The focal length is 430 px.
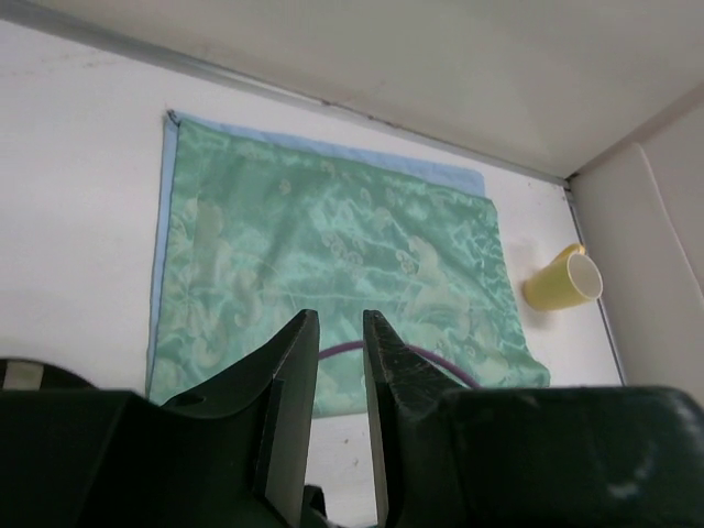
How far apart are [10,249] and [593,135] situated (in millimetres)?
962

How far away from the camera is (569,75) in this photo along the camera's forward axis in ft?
2.315

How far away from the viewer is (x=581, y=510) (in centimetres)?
2.9

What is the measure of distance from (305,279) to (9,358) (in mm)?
306

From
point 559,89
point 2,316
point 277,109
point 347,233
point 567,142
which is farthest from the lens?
point 567,142

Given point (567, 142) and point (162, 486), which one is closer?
point (162, 486)

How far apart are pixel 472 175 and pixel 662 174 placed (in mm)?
377

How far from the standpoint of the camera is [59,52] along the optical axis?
0.522 metres

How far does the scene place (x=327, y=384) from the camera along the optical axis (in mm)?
513

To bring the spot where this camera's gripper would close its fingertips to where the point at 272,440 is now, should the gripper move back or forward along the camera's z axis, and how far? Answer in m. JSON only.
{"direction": "back", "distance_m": 0.074}

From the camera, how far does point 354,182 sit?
0.648 m

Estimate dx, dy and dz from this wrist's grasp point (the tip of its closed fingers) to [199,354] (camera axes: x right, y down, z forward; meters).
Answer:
(-0.161, 0.075, 0.312)

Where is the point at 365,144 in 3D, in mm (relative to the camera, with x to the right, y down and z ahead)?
(17, -206, 708)

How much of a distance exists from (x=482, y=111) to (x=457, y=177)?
0.409ft

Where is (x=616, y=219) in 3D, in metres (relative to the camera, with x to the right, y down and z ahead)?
(0.547, -0.106, 0.892)

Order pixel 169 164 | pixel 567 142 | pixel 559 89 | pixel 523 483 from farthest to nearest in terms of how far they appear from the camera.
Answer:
pixel 567 142
pixel 559 89
pixel 169 164
pixel 523 483

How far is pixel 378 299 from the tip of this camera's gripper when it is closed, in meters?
0.448

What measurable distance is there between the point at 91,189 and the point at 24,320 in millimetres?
158

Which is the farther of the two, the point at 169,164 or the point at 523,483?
the point at 169,164

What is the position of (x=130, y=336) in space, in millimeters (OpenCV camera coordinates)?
(-232, 68, 442)

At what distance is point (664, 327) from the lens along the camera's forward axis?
2.571 ft

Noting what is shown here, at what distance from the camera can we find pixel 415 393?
7.6 cm

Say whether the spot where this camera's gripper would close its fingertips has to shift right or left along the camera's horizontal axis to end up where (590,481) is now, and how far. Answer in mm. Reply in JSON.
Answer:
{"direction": "right", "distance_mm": 22}

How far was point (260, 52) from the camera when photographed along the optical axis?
2.026 feet

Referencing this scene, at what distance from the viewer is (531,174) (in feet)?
2.975

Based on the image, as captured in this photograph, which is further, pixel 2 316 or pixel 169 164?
pixel 169 164

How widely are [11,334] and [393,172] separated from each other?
1.749 ft
